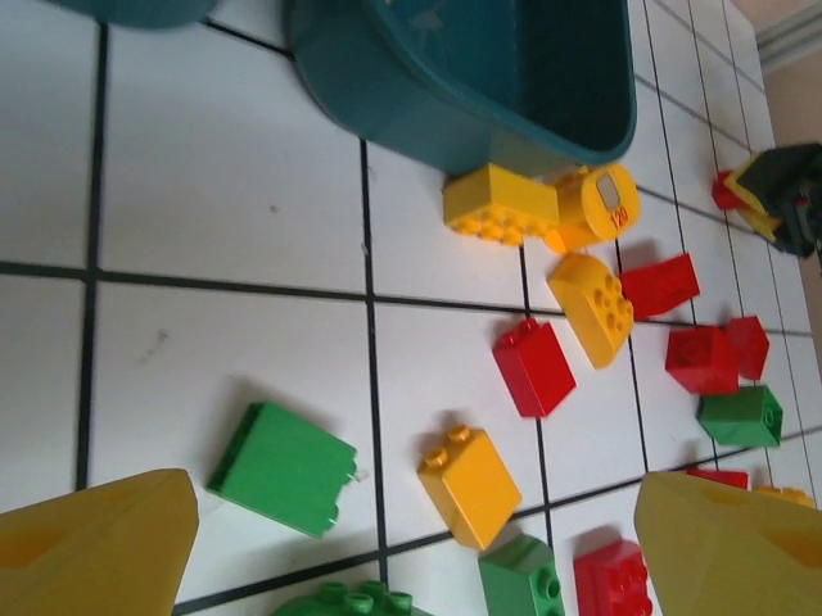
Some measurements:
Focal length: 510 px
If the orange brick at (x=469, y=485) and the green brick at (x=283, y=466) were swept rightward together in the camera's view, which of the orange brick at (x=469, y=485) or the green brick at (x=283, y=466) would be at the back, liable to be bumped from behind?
the green brick
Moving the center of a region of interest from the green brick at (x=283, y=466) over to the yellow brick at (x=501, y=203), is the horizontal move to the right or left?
right
